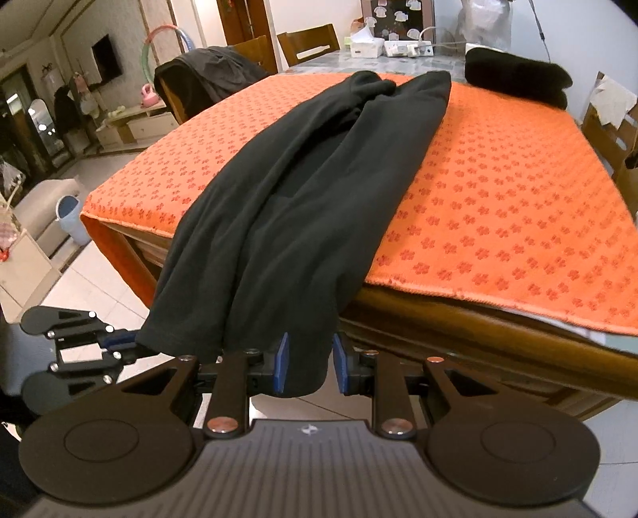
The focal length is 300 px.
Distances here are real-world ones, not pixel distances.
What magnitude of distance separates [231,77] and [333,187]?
86.9 cm

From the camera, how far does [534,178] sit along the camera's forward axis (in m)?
0.26

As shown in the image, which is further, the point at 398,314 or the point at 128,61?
the point at 128,61

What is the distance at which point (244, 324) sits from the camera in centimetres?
22.9

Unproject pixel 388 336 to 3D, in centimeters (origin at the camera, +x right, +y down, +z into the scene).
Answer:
(6.1, 5.4, 22.7)

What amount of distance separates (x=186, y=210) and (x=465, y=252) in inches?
10.53

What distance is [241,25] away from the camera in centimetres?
261.1

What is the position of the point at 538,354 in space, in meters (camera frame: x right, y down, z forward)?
(0.162, 0.062, 0.161)

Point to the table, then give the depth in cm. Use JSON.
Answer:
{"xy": [499, 207], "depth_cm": 23.3}

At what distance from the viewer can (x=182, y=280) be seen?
9.46 inches

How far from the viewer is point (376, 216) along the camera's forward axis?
21.9cm

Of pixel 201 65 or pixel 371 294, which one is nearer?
pixel 371 294

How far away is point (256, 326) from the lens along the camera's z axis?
226mm

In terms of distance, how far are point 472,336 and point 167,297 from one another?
244mm

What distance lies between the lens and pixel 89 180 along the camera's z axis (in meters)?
2.77

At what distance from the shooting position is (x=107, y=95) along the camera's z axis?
3.00m

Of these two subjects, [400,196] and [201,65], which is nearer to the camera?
[400,196]

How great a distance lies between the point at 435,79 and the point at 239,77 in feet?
2.39
